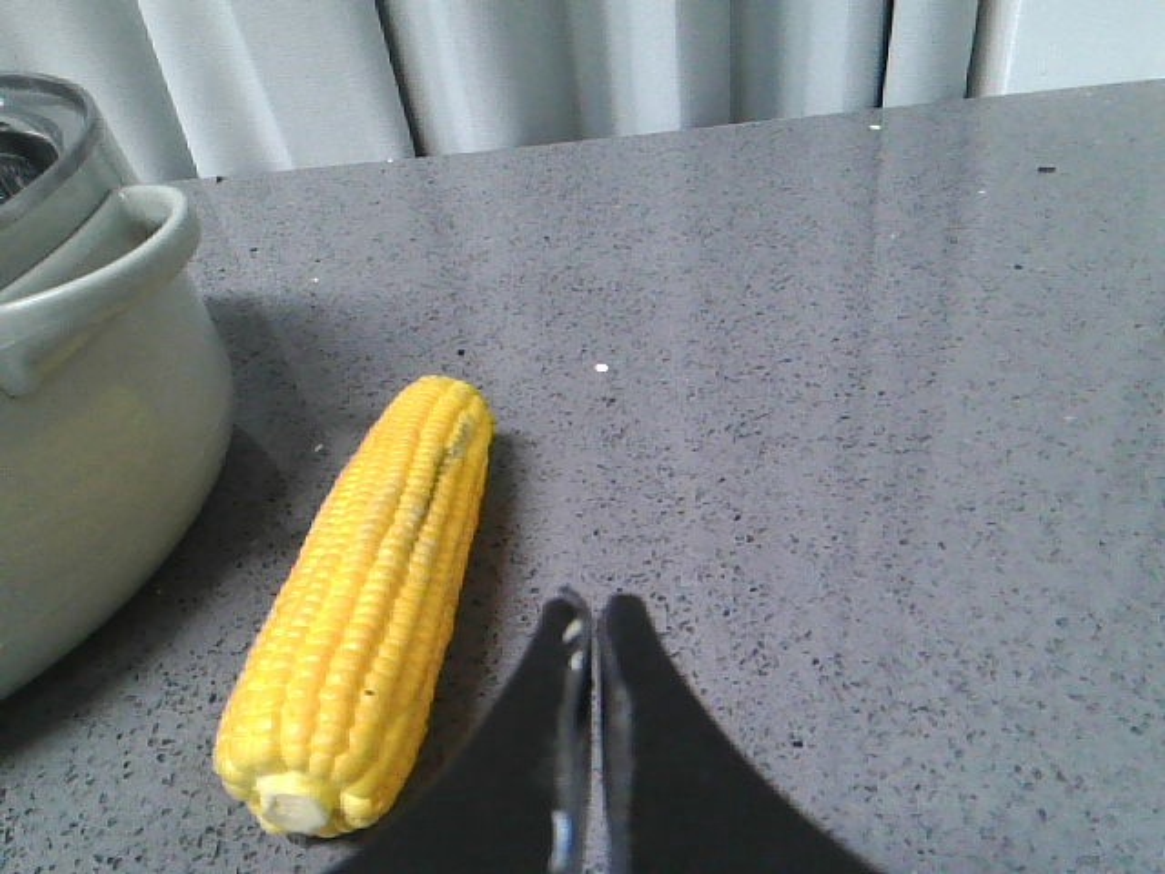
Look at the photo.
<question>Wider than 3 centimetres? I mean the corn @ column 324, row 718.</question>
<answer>yes</answer>
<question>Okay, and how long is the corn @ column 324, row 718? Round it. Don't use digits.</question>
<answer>fifteen centimetres</answer>
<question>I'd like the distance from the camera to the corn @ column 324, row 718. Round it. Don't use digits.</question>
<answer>twenty-one centimetres</answer>
